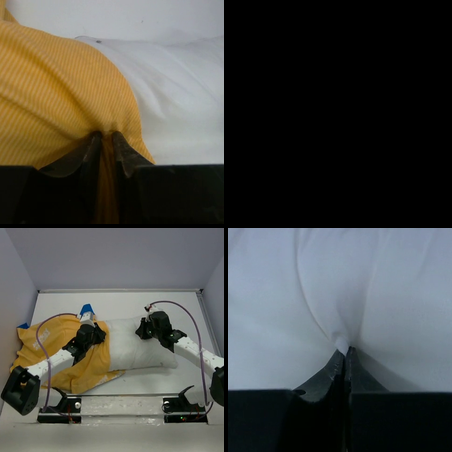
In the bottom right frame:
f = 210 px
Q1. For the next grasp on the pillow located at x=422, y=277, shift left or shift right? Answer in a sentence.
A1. The pillow located at x=422, y=277 is positioned to the gripper's right.

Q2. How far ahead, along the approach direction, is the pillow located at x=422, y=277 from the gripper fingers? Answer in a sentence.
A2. Projected onto the approach axis, the distance from the fingertips to the pillow located at x=422, y=277 comes to 3.3 cm.

